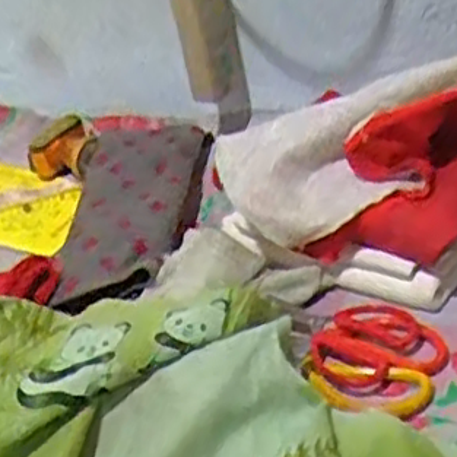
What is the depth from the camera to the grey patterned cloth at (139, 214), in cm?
90.9
